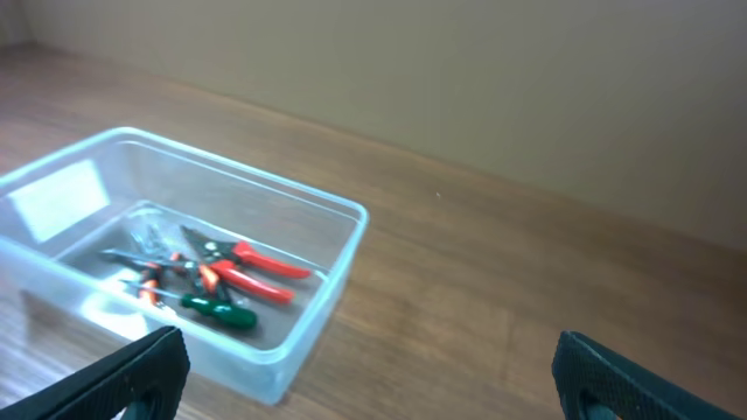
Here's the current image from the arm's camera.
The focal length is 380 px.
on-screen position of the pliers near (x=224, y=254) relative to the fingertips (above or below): Above.
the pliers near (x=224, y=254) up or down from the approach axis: Down.
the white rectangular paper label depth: 38.0 cm.
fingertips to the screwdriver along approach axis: 20.4 cm.
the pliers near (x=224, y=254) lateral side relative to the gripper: Left.
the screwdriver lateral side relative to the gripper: Left.
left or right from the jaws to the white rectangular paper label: Left.
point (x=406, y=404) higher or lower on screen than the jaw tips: Lower.
